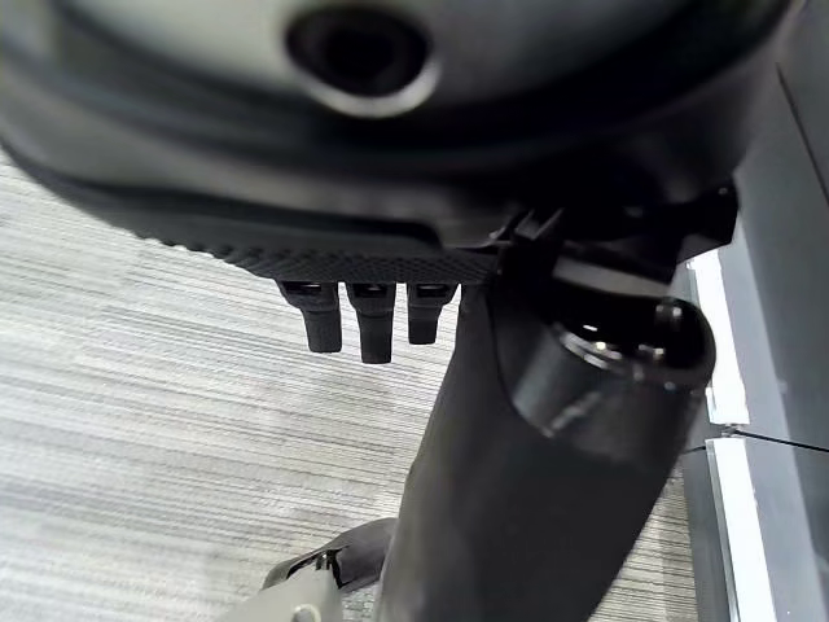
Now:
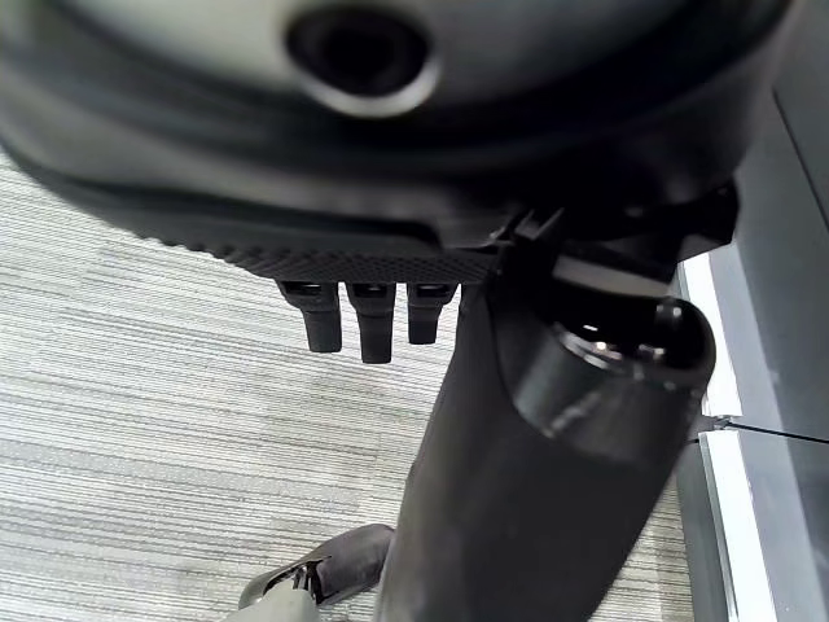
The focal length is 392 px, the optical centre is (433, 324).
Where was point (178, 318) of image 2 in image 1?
[210, 318]
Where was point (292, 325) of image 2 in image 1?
hidden
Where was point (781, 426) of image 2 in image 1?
[788, 436]
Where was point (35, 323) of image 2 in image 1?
[79, 320]
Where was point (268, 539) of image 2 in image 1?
[291, 528]
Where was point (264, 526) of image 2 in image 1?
[287, 516]
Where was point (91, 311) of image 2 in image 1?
[131, 310]
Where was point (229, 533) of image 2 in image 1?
[255, 521]
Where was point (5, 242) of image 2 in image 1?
[52, 244]
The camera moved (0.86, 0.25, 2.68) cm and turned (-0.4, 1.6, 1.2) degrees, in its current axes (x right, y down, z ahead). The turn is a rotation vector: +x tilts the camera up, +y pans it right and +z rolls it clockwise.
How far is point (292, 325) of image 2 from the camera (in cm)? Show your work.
Match in image 1: hidden, so can't triangulate
Estimated depth ≈ 57.6 cm
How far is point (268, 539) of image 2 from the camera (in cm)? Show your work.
Match in image 1: (291, 528)
Lens distortion: small
Corrected for the turn = (291, 528) rotated by (0.4, -1.6, -1.2) degrees = (283, 530)
Shift in x = 283 - 268 = 15 px
Pixels from centre = 283 - 433 = -150 px
Depth = (focal length · move right - pixels from centre · move ahead) / shift = (392 · 0.86 - (-150) · 2.68) / 15 = (337.12 - (-402)) / 15 = 739.12 / 15 = 49.3 cm
